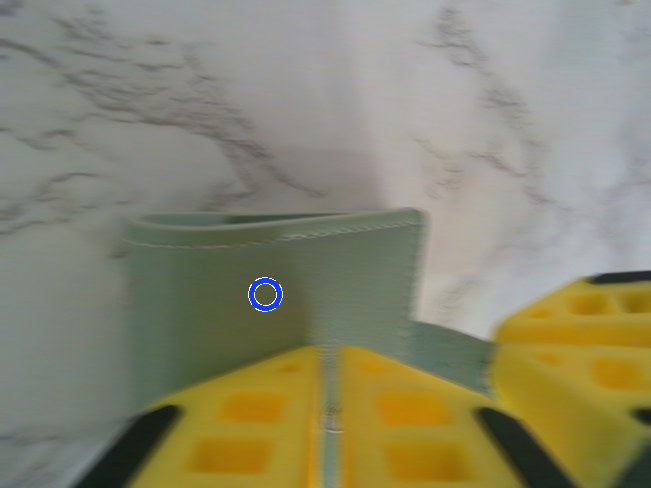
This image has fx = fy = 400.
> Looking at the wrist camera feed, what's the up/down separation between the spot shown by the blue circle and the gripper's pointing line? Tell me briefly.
Estimate: 26mm up.
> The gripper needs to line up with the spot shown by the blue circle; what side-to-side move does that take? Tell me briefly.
Should be 12mm left.
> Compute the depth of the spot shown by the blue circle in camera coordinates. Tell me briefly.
I'd estimate 77mm.
